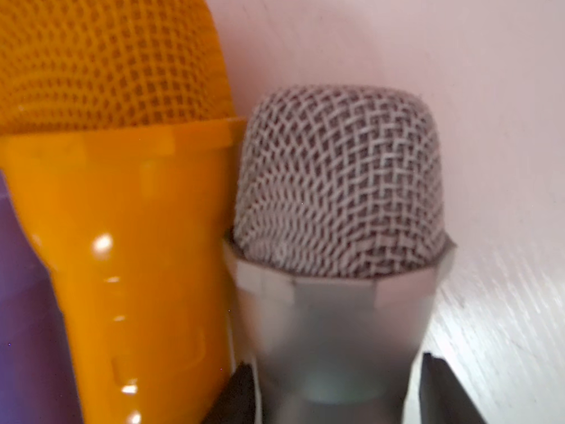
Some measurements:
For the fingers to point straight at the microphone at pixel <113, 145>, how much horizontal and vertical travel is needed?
37 millimeters to the left, 64 millimeters up
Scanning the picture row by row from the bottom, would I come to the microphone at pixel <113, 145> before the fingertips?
no
